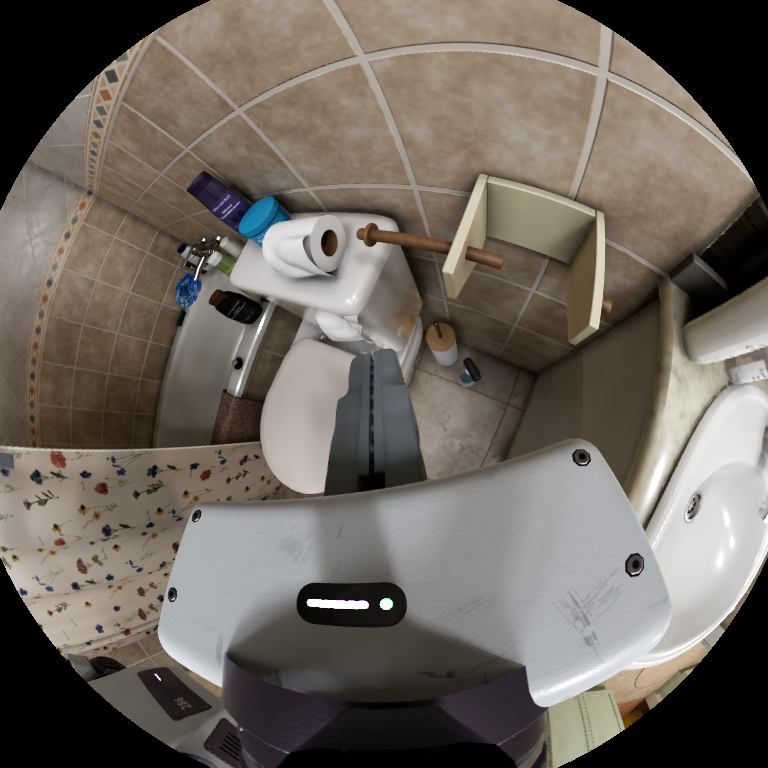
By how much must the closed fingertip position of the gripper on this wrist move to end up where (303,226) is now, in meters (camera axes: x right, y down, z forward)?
(-0.104, -0.193, 0.139)

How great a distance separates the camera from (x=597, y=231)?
0.158 metres

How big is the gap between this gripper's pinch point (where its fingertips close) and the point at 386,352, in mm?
28

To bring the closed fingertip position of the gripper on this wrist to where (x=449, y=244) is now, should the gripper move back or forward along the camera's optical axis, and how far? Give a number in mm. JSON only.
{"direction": "forward", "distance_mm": 80}

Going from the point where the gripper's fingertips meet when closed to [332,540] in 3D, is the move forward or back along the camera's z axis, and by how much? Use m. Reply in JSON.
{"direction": "back", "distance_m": 0.105}

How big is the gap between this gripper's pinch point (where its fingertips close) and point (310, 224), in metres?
0.253

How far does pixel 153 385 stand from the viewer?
3.173ft

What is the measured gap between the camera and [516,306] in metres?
0.487

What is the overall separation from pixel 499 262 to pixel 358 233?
0.163m

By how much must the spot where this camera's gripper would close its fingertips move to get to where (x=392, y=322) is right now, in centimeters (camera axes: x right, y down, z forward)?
(2.1, -10.6, 35.9)

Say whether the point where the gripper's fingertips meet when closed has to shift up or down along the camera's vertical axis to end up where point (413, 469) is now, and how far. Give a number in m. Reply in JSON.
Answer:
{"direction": "down", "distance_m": 0.040}

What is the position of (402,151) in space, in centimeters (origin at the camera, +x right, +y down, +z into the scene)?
(2.2, -27.8, 21.3)

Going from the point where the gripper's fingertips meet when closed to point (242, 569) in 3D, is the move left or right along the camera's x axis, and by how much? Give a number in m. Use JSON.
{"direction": "left", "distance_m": 0.026}

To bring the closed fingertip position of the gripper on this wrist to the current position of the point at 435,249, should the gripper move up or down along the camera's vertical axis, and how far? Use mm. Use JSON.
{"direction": "up", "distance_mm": 121}

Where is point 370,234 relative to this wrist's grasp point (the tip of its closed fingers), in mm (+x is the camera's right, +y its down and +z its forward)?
(-12, -154, 112)

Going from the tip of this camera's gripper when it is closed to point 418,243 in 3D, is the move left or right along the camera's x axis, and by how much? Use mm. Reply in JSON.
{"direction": "right", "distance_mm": 40}

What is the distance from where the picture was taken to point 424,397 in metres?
1.031

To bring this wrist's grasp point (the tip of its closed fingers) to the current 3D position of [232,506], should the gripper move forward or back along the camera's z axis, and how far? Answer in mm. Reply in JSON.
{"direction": "back", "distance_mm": 93}
